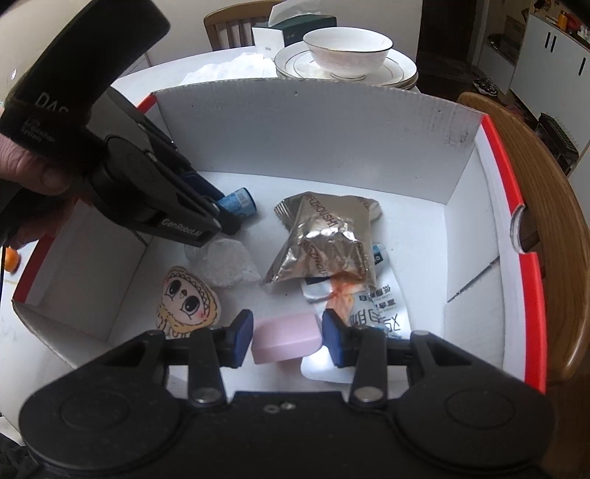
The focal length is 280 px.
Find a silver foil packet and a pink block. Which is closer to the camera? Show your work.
Silver foil packet: pixel (328, 241), depth ≈ 17.8 cm
Pink block: pixel (290, 336), depth ≈ 13.7 cm
Comparison: 13.7 < 17.8
Closer: pink block
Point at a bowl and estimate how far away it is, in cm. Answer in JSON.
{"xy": [349, 52], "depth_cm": 24.3}
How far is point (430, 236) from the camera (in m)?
0.218
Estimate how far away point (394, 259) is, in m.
0.212
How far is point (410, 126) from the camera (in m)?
0.176
